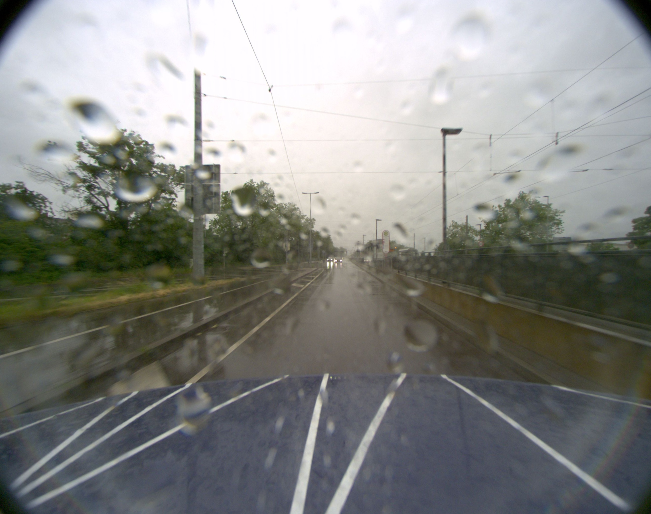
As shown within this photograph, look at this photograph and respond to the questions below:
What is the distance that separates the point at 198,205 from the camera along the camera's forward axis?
11.7m

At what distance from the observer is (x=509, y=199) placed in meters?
39.2

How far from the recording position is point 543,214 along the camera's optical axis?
110 feet

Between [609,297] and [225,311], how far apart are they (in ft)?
24.7

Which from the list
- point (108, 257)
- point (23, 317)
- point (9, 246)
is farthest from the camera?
point (108, 257)

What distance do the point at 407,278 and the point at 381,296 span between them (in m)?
1.40

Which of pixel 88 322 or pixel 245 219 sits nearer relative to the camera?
pixel 88 322

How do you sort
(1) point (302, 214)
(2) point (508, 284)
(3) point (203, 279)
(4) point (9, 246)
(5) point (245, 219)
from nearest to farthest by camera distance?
(2) point (508, 284), (3) point (203, 279), (4) point (9, 246), (5) point (245, 219), (1) point (302, 214)

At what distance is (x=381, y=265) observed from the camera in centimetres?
1750

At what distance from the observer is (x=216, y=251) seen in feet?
116

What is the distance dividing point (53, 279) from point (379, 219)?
24.5m

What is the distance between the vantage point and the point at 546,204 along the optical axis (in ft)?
122

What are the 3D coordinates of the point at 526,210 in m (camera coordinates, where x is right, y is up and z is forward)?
(34.44, 8.39, 39.50)

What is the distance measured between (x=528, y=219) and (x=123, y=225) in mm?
50021

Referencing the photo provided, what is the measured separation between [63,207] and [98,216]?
4.19 m

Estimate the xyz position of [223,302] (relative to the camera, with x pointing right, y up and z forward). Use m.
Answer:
(-3.65, -1.53, 8.10)

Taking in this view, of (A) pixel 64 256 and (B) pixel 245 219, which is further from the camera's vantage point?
(B) pixel 245 219

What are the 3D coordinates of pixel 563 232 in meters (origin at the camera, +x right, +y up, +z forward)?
(31.54, 3.57, 30.45)

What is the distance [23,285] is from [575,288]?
2372 centimetres

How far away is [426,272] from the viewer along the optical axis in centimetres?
772

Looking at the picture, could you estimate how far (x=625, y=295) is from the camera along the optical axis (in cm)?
219

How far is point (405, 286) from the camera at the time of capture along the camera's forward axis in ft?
32.3

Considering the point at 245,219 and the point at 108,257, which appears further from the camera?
the point at 245,219
